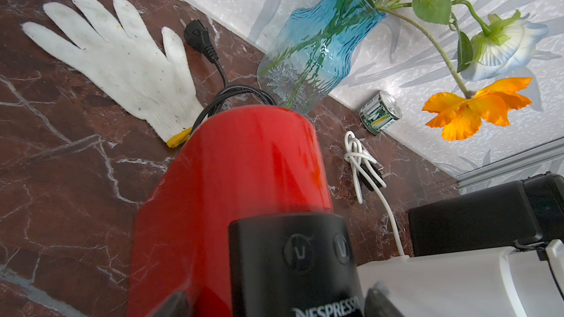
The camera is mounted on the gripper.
<question>need width of the tin can
(Unit: mm) Reply in plain English.</question>
<answer>Maybe 91 mm.</answer>
<question>Give the 3D distance separating the white glove at (144, 79) and the tin can at (379, 112). (Unit: mm) Reply in plain English.</question>
<answer>Estimated: 466 mm.</answer>
